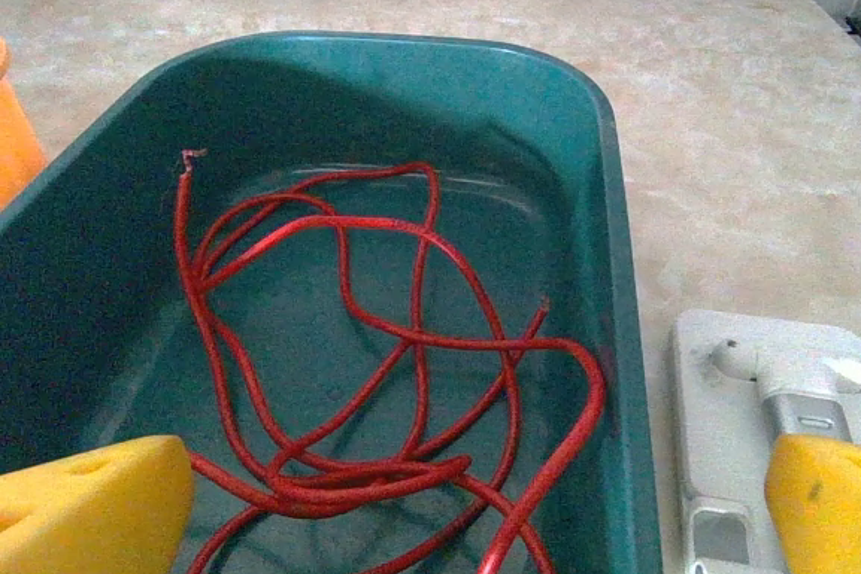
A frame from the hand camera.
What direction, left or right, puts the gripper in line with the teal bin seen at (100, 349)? left
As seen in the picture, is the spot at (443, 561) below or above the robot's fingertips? below
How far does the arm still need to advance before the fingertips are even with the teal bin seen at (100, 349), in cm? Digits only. 8.3
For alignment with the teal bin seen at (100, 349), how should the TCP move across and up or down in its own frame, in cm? 12.0 left, 3.8 down
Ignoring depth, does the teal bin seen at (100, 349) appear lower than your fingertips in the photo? no
